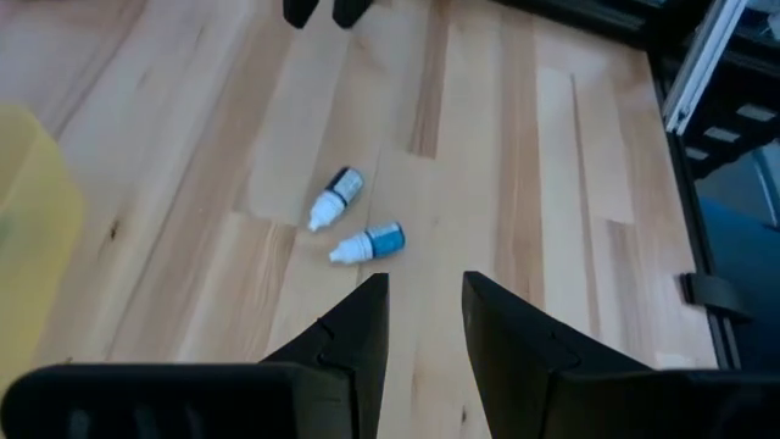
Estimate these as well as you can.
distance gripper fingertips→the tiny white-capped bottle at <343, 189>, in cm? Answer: 15.7 centimetres.
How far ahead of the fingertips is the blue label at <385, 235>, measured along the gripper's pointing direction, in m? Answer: 0.134 metres.
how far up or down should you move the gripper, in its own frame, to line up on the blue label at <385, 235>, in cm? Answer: Down by 3.7 centimetres.
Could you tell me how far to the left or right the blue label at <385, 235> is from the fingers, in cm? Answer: Left by 1.5 centimetres.
